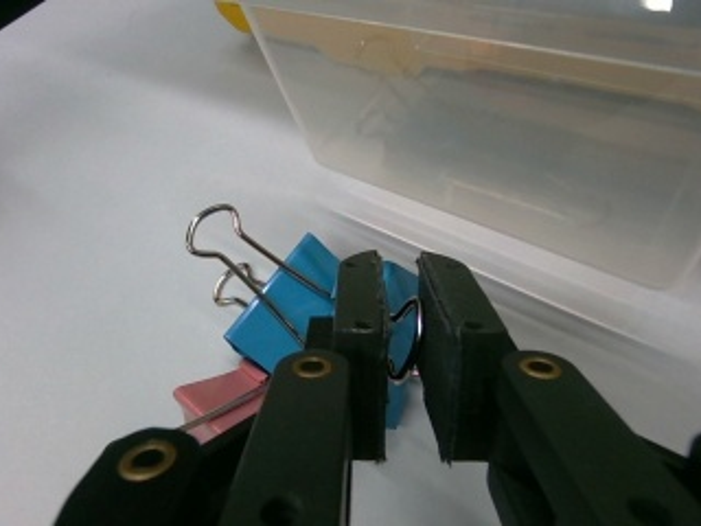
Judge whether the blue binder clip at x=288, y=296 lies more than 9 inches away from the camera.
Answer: No.
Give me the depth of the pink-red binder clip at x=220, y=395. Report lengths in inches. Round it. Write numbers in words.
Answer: Five inches.
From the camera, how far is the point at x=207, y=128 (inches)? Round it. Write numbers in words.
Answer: Nine inches.
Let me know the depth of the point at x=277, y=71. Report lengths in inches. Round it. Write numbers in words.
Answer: Five inches.
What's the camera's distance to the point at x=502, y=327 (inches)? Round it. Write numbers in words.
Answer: Three inches.
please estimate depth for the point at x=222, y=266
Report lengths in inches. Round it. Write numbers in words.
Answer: Seven inches.
